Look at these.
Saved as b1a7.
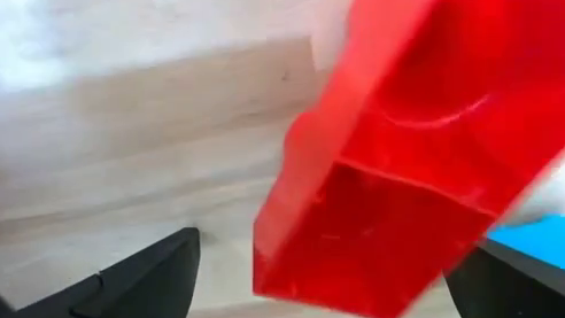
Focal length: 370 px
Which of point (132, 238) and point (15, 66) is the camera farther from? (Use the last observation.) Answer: That would be point (132, 238).
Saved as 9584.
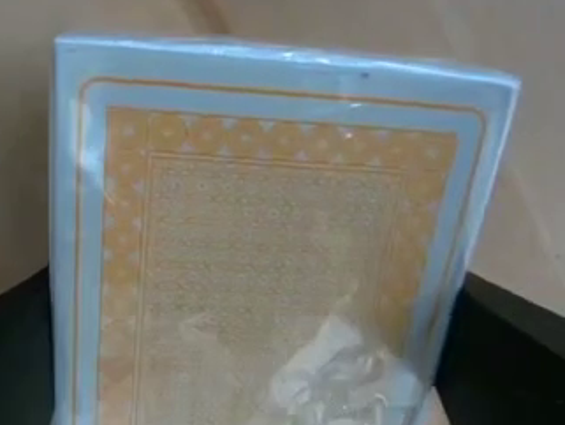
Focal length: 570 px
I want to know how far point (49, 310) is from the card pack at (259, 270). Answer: That's roughly 3.3 centimeters.
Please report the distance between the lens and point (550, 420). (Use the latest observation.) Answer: The depth is 7.7 centimeters.
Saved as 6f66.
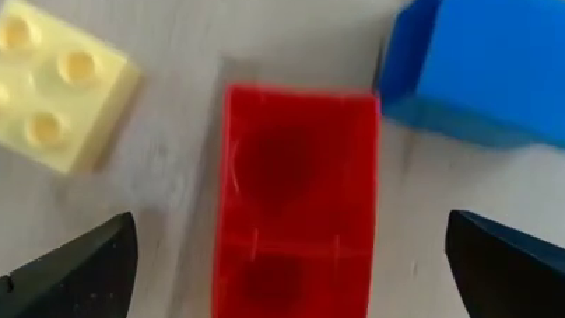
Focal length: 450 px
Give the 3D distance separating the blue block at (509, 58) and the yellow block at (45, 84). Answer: Approximately 10.6 centimeters.
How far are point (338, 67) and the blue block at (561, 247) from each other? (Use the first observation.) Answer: approx 7.6 centimeters
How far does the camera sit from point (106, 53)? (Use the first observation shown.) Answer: Point (106, 53) sits about 8.0 centimeters away.
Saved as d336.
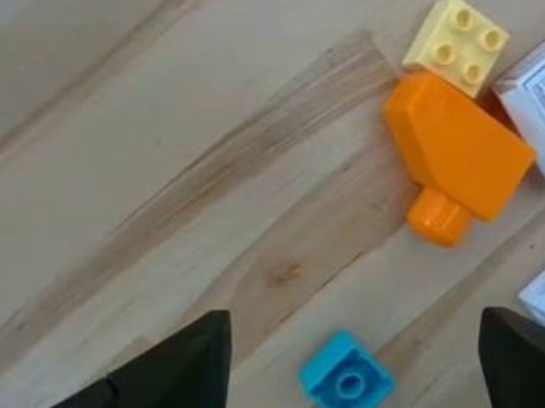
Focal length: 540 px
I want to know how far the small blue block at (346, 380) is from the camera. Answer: It's roughly 24.7 centimeters from the lens.
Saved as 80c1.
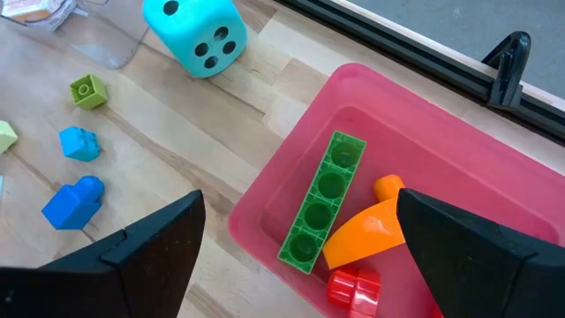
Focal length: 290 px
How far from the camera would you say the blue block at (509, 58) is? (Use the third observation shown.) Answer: Close to 10.3 centimeters.
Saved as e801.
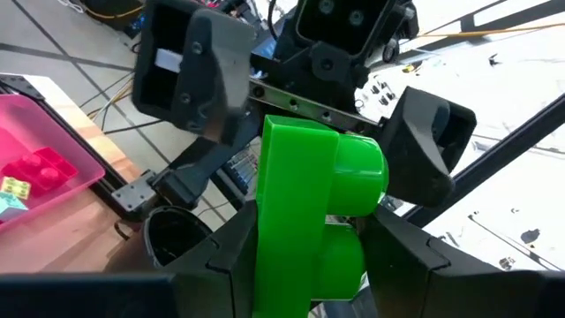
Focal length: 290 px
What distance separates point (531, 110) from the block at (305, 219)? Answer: Around 359.7 centimeters.
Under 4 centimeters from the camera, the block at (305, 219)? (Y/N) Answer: N.
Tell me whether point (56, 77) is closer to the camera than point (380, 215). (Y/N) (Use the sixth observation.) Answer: N.
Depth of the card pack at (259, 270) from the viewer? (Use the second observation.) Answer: Estimated at 8.6 centimeters.
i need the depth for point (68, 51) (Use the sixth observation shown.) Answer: Looks like 250.8 centimeters.
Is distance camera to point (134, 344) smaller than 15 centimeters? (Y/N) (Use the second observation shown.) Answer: Y.
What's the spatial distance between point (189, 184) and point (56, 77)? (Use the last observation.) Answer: approx 232.9 centimeters
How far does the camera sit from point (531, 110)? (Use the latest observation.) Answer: The depth is 273.0 centimeters.
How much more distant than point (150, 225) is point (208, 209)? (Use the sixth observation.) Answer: Close to 234.0 centimeters.
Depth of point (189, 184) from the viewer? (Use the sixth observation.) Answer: It's about 55.3 centimeters away.
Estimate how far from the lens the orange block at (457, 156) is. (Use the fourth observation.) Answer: It's roughly 22.3 centimeters from the lens.
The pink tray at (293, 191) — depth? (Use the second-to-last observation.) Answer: 30.3 centimeters from the camera.
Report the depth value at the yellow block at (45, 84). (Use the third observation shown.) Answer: 10.3 centimeters.
